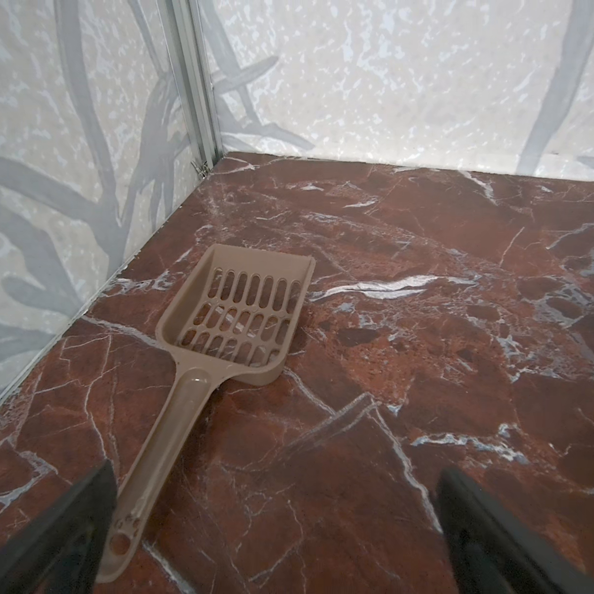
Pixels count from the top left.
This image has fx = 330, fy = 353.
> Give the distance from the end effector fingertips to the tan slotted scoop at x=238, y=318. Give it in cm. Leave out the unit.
15.3
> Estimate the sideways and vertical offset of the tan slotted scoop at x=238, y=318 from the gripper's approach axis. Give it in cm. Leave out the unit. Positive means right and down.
(-2.5, 3.5)
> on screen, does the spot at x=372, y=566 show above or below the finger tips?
below
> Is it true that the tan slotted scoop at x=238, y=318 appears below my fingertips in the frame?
no
